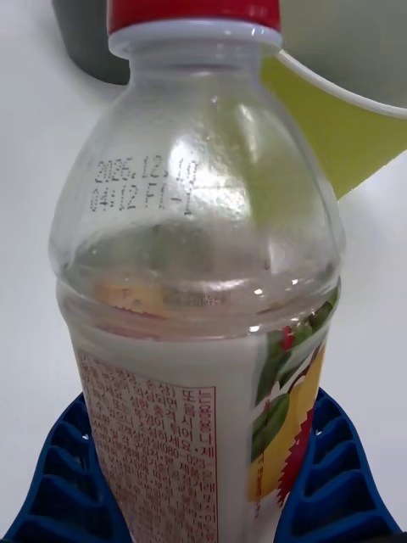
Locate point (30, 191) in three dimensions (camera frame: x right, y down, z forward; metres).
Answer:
(-0.187, -0.091, 0.365)

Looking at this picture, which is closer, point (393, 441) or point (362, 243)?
point (393, 441)

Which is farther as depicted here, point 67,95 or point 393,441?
point 67,95

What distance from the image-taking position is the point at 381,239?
443 mm

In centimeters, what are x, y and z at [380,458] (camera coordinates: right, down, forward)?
(18.6, 19.0, 34.0)

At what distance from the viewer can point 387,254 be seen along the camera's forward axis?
43.7 centimetres

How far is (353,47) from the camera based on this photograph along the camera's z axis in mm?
332

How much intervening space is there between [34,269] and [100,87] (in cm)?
27.1

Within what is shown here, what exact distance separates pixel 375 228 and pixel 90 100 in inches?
16.32

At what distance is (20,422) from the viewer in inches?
10.97

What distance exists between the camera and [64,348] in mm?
311

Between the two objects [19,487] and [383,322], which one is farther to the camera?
[383,322]

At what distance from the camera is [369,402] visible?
1.181 ft

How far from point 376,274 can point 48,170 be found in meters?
0.417

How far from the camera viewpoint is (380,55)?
0.323 metres

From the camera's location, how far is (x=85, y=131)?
1.355 ft

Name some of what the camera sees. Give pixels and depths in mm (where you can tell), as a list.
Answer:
- green bin (340, 127): 209 mm
- plastic bottle (195, 279)

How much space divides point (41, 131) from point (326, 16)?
0.333 meters
